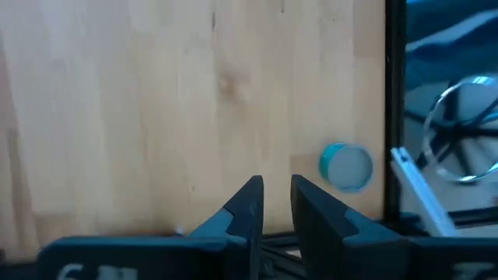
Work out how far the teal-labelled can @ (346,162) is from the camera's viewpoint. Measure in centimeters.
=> 32.6 centimeters, roughly.
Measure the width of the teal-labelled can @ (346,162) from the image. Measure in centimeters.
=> I'd estimate 6.9 centimeters.
